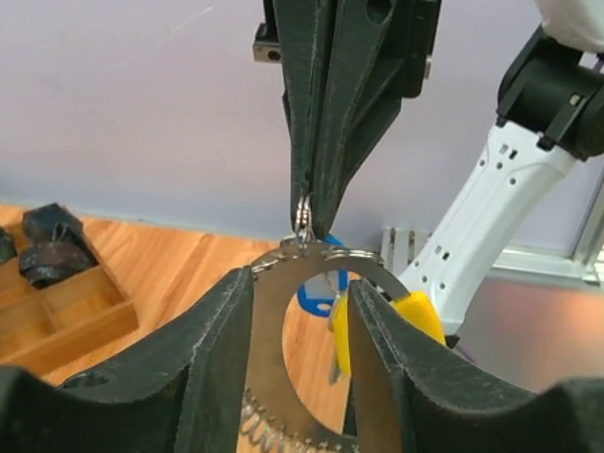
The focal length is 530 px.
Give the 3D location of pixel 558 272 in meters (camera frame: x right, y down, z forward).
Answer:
(0.373, 0.067, 0.766)

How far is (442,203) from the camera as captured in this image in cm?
80.7

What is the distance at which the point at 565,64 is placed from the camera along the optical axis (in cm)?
42.6

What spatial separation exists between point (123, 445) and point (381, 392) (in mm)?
44

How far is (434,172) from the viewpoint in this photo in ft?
2.556

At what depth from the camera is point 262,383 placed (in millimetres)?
186

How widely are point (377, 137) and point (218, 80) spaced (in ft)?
1.881

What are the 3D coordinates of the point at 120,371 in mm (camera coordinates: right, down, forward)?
(-27, 21, 78)

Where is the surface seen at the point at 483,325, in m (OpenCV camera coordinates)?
(0.236, 0.129, 0.690)

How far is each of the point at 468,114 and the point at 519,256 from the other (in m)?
0.234

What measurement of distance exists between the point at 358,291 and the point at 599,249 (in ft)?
2.513

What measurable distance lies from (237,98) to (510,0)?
37.8 centimetres

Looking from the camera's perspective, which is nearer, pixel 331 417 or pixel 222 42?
pixel 331 417

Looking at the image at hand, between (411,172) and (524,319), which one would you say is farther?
(411,172)

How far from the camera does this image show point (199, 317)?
0.106 meters

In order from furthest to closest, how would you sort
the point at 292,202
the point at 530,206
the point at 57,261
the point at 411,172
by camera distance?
the point at 411,172 → the point at 57,261 → the point at 530,206 → the point at 292,202

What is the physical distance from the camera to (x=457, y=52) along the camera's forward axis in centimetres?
67.3

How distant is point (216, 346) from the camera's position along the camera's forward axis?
9.5 centimetres

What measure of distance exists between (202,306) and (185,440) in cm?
4.4

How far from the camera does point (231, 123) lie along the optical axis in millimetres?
785

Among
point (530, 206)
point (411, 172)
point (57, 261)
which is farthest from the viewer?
point (411, 172)

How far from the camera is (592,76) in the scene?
408 mm

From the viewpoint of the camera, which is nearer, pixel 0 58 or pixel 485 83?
pixel 485 83
